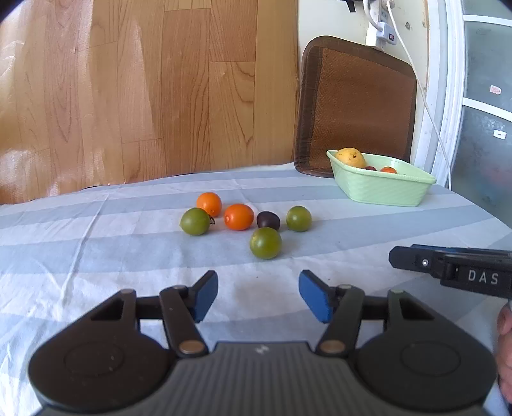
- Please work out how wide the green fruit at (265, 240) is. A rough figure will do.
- About 1 inch.
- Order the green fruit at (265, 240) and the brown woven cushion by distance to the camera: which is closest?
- The green fruit.
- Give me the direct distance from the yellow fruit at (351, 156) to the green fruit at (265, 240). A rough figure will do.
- About 11 inches.
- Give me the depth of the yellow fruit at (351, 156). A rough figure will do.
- About 16 inches.
